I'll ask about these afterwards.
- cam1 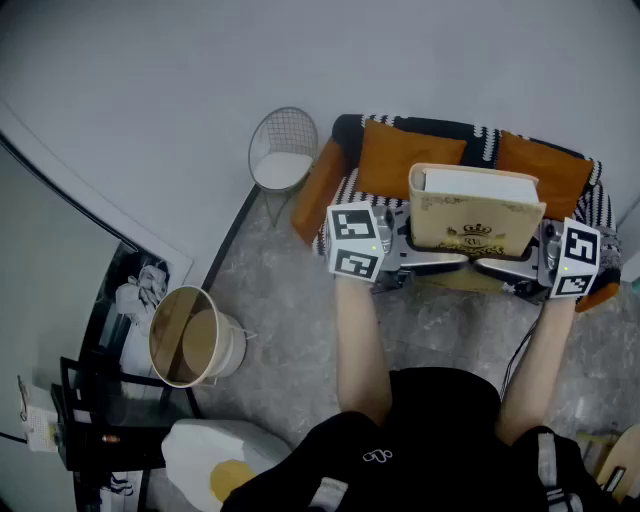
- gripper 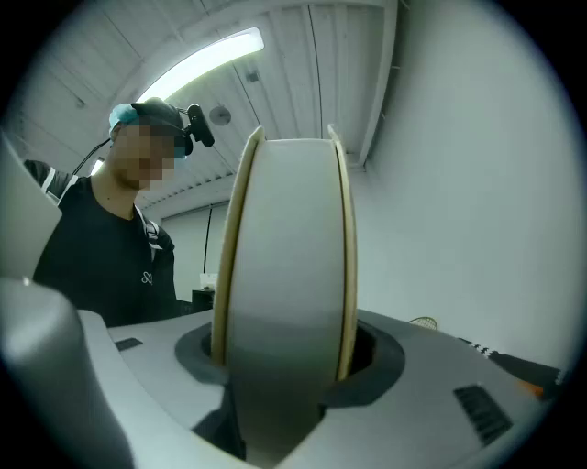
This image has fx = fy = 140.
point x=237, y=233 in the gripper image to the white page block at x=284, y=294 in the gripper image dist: 0.04 m.
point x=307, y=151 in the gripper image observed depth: 0.09 m.
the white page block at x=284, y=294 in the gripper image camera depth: 0.07 m.
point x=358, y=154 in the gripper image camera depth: 1.92 m.
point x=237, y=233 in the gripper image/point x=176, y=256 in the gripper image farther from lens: Point x=176, y=256 in the gripper image.
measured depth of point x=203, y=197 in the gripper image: 2.19 m.
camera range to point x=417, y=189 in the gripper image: 0.98 m.
